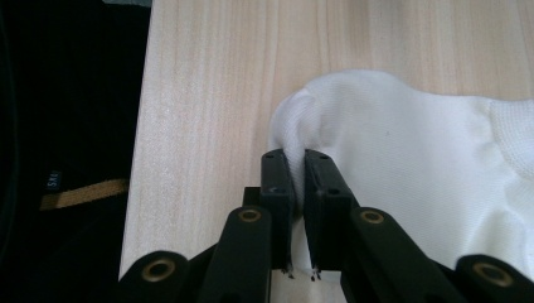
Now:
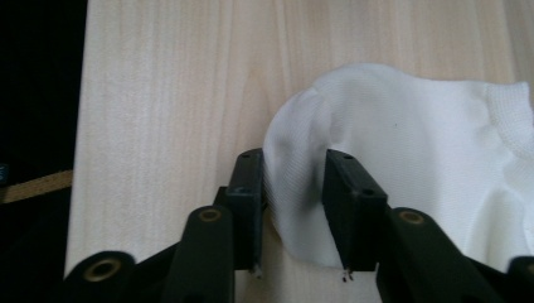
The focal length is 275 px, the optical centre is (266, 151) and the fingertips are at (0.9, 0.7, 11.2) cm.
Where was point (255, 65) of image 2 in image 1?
[297, 76]
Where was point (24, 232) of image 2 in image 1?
[72, 235]
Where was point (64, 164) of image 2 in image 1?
[110, 174]
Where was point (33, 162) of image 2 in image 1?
[83, 171]
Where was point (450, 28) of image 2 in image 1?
[494, 49]
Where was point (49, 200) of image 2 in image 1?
[93, 207]
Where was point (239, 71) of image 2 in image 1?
[283, 82]
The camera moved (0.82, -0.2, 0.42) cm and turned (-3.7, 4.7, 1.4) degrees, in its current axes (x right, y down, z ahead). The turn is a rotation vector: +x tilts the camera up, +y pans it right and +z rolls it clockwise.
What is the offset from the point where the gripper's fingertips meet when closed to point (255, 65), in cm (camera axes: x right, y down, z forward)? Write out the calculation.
In image 1: (297, 76)
Lens distortion: small
Without the rotation = (297, 76) rotated by (3.7, -4.7, -1.4) degrees = (273, 57)
Disparity in x = 273 - 255 = 18 px
Pixels from centre = 273 - 266 = 7 px
Depth = (focal length × move right - pixels from centre × move ahead) / disparity = (275 × 0.82 - 7 × 0.42) / 18 = (225.5 - 2.94) / 18 = 222.56 / 18 = 12.4 cm
Right of the camera = (x - centre x) × depth / focal length = (255 - 266) × 12.4 / 275 = -0.5 cm
Down from the camera = (y - centre y) × depth / focal length = (65 - 151) × 12.4 / 275 = -3.9 cm
From the fingertips = (right, down, depth) - fingertips = (-0.5, -3.9, 12.4) - (0.9, 0.7, 11.2) = (-1.4, -4.6, 1.2) cm
Between the fingers? no
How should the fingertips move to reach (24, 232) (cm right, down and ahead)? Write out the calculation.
In image 1: (72, 235)
Lens distortion: small
Without the rotation = (72, 235) rotated by (3.7, -4.7, -1.4) degrees = (42, 226)
Disparity in x = 42 - 24 = 18 px
Pixels from centre = 42 - 266 = -224 px
Depth = (focal length × move right - pixels from centre × move ahead) / disparity = (275 × 0.82 - (-224) × 0.42) / 18 = (225.5 - (-94.08)) / 18 = 319.58 / 18 = 17.8 cm
Right of the camera = (x - centre x) × depth / focal length = (24 - 266) × 17.8 / 275 = -15.7 cm
Down from the camera = (y - centre y) × depth / focal length = (232 - 151) × 17.8 / 275 = 5.2 cm
From the fingertips = (right, down, depth) - fingertips = (-15.7, 5.2, 17.8) - (0.9, 0.7, 11.2) = (-16.6, 4.5, 6.6) cm
Between the fingers? no
